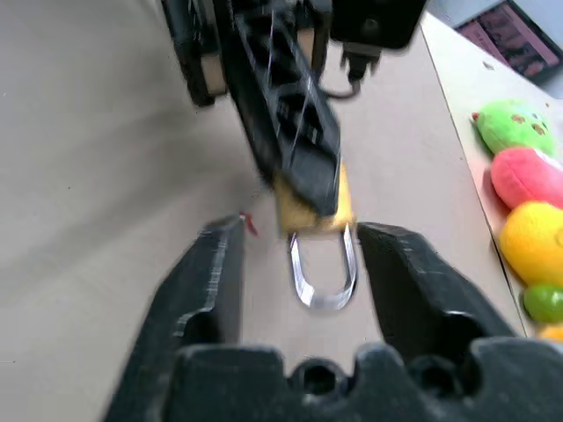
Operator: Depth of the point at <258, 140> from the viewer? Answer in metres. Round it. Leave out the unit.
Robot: 0.11
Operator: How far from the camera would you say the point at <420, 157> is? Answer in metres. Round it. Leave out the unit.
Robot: 0.32
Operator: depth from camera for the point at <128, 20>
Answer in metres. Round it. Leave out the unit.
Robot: 0.24
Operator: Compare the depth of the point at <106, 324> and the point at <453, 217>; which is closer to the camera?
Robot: point at <106, 324>
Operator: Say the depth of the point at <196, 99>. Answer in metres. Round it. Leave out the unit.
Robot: 0.14
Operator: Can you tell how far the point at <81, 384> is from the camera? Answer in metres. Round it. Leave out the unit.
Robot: 0.13
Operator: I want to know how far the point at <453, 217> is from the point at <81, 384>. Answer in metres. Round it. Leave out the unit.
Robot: 0.29
